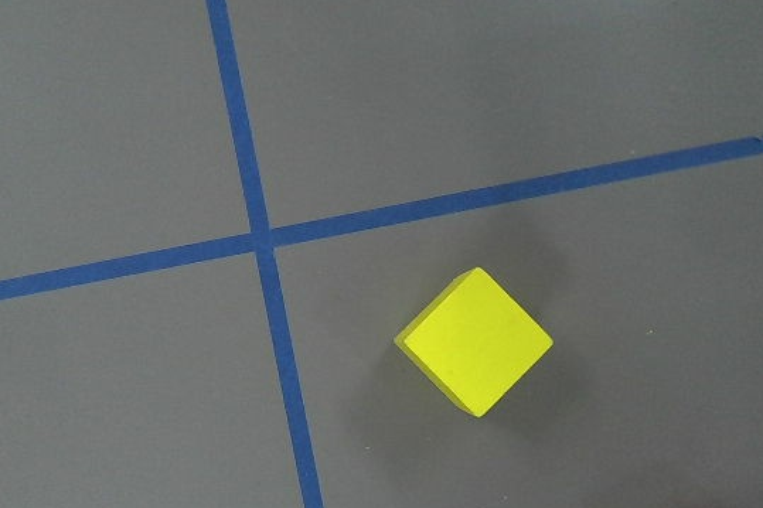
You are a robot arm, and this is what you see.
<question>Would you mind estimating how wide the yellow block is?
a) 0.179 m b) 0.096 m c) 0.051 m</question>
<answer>c</answer>
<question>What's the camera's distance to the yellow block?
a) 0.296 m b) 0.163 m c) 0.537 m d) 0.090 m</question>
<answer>a</answer>
